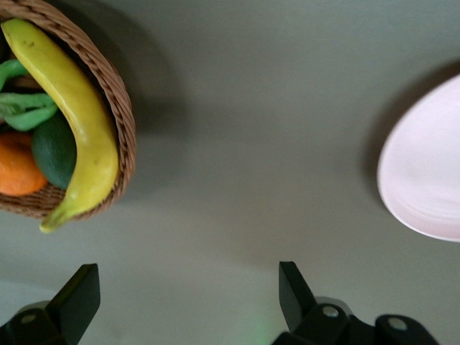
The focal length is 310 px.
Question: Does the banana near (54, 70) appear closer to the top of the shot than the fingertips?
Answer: Yes.

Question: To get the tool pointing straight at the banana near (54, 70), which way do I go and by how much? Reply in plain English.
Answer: Needs 13 centimetres to the left and 12 centimetres up to point at the banana near (54, 70).

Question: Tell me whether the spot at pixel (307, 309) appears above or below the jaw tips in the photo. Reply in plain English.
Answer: In the photo, the spot at pixel (307, 309) is below the jaw tips.

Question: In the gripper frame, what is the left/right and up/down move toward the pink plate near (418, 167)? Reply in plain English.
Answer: 23 centimetres to the right and 3 centimetres up to line up with the pink plate near (418, 167).

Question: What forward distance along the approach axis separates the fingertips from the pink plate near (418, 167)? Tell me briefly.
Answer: Roughly 15 centimetres ahead of the tips.

